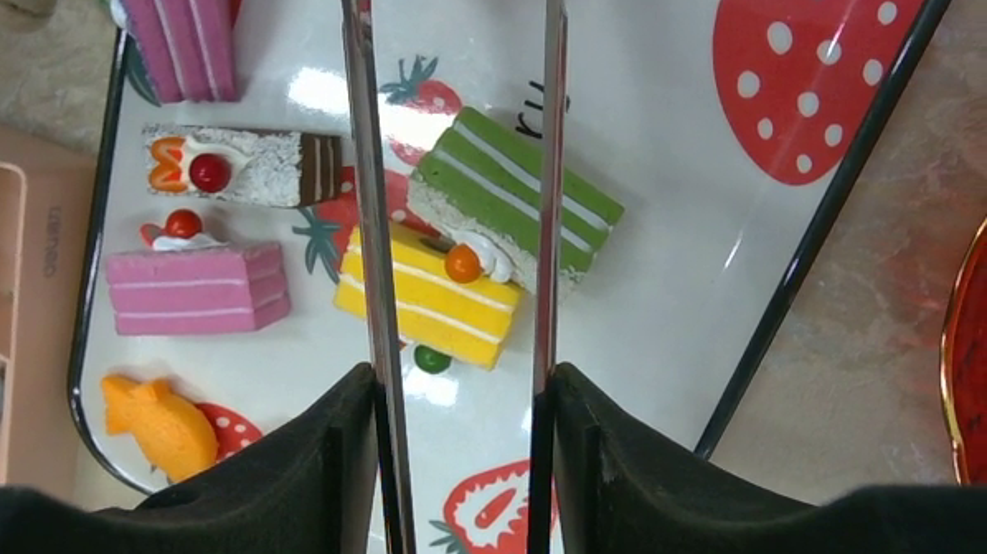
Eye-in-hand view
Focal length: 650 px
Q1. If an ultrasonic sensor beside the lens pinged both, which echo would return first: the yellow cake @ (456, 319) or the long metal tweezers @ (395, 508)?
a: the yellow cake
b: the long metal tweezers
A1. b

Q2. Would the yellow cake @ (456, 319) lead if the yellow cake @ (456, 319) and the long metal tweezers @ (395, 508) got reeled in toward the camera together?
a: no
b: yes
A2. a

Q3. With the camera held level facing south, which way from centre lies the tray @ (674, 319), east or west?
a: west
b: east
A3. a

